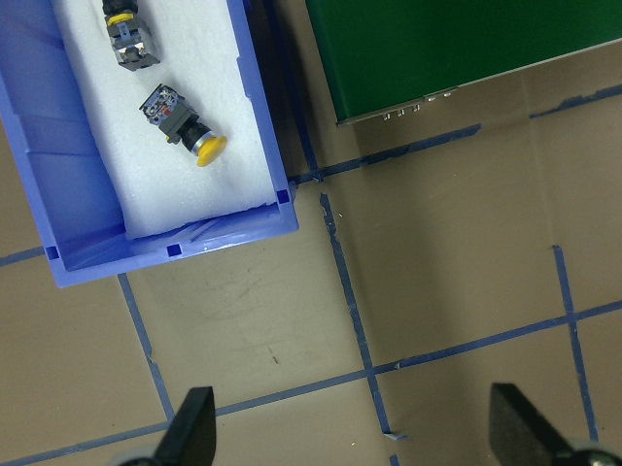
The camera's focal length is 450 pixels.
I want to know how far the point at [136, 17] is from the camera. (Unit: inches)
16.0 inches.
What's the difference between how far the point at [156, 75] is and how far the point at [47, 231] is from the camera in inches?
3.4 inches.
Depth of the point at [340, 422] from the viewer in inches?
21.1 inches.
